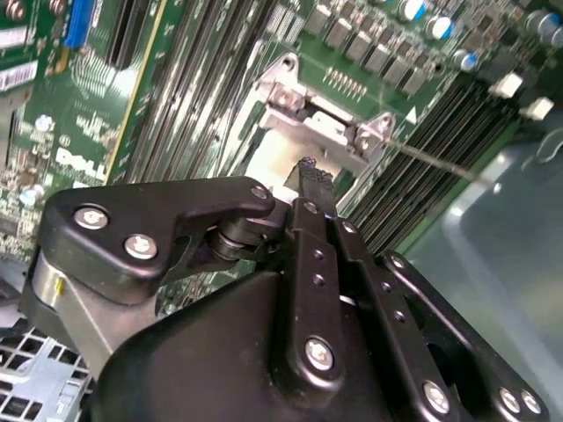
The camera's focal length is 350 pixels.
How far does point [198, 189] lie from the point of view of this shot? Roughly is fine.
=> roughly 10 centimeters
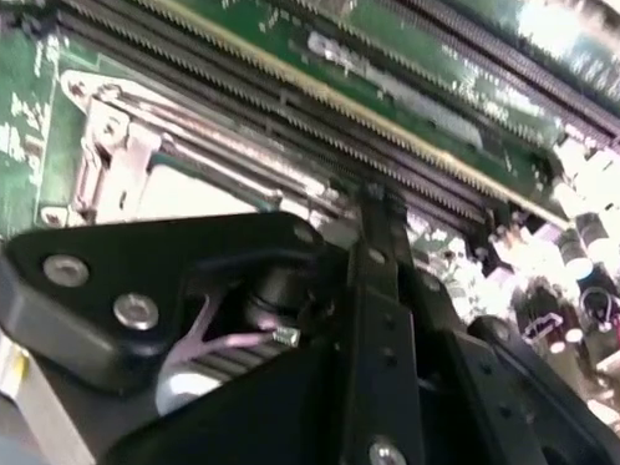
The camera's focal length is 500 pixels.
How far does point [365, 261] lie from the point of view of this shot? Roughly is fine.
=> roughly 11 centimeters
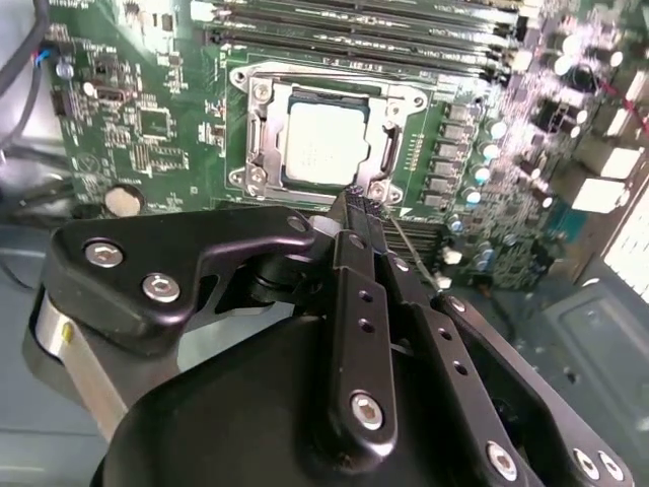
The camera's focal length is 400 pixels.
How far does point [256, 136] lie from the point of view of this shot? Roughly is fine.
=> roughly 21 centimeters
